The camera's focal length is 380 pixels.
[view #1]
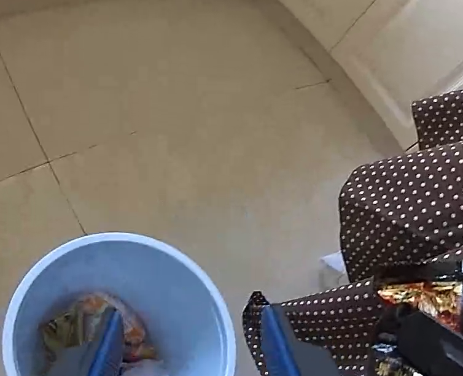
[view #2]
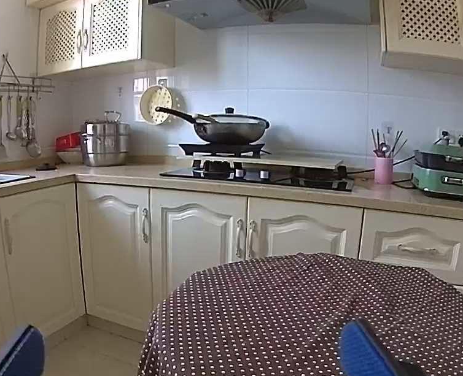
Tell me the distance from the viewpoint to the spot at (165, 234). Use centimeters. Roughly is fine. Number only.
146
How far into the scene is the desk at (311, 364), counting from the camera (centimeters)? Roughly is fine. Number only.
42
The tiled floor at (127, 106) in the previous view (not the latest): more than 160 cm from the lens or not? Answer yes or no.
no
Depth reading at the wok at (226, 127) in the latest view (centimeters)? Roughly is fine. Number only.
153
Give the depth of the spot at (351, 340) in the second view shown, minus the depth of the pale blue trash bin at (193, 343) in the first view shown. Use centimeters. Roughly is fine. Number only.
-34
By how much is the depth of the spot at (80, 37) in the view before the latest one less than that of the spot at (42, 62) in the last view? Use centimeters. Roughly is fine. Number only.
108
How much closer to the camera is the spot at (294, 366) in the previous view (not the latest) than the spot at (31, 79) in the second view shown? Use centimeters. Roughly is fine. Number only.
181
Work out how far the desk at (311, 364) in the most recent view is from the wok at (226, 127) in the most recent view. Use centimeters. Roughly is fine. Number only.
121
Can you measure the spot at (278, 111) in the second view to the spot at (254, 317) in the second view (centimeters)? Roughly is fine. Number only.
138
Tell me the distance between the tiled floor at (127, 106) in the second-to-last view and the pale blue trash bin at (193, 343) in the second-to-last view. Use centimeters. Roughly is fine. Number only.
55
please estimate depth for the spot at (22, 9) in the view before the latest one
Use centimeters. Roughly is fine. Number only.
78
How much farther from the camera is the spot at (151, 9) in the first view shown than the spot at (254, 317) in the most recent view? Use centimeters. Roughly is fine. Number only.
47
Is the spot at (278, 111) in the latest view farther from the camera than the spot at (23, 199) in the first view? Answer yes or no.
yes
